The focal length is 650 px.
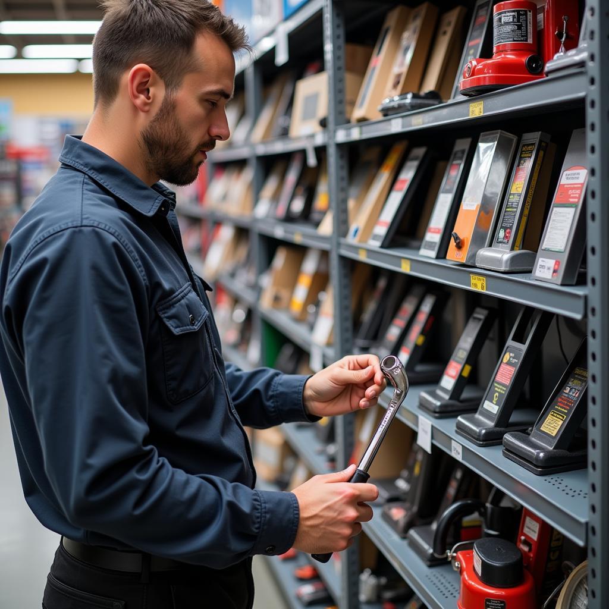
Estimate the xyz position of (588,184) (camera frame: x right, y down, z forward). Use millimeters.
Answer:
(477, -202, 1095)

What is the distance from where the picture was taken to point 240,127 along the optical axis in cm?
446

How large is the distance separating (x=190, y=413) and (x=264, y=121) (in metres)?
2.67

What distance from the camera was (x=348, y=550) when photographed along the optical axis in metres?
2.42

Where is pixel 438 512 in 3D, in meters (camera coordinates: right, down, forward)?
(0.43, 0.67, 2.10)

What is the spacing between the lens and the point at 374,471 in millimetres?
2477

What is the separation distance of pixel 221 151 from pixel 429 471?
10.1 ft

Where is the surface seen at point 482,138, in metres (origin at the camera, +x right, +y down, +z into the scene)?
(0.46, -0.43, 1.67)

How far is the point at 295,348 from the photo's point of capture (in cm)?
371

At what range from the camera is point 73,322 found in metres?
1.04

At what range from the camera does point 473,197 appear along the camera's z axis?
164 centimetres

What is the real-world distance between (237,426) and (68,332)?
0.52 metres

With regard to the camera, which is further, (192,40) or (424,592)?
(424,592)

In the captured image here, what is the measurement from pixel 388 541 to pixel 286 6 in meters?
2.21

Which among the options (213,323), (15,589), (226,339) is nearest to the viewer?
(213,323)

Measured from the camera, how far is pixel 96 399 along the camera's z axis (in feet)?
3.40

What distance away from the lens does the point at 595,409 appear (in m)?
1.12

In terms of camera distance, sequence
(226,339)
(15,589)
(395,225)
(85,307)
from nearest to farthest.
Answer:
(85,307)
(395,225)
(15,589)
(226,339)

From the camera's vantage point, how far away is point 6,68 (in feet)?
43.9

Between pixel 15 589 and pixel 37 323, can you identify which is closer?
pixel 37 323

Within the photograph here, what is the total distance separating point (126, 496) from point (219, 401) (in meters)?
0.34

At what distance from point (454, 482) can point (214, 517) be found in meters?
1.08

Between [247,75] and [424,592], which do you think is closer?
[424,592]
